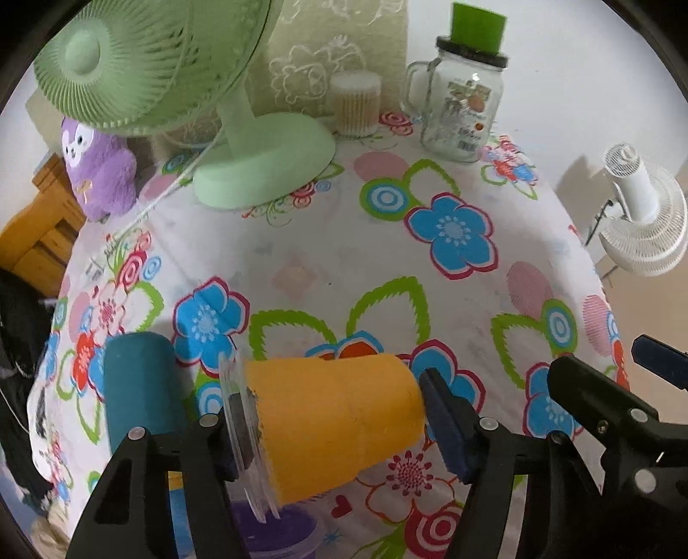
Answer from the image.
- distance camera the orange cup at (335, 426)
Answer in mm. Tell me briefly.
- About 85 mm from the camera.
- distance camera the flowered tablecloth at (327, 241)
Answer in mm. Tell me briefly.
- About 212 mm from the camera.
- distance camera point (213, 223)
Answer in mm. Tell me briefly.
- About 230 mm from the camera.
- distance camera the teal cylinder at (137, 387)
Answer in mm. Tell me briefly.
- About 121 mm from the camera.
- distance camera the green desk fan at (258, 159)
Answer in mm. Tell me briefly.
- About 235 mm from the camera.
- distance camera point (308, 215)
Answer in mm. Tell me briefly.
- About 224 mm from the camera.
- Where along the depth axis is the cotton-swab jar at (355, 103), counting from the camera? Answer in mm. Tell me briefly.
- That's 234 mm.
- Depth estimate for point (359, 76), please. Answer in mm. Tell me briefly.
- Estimated at 222 mm.
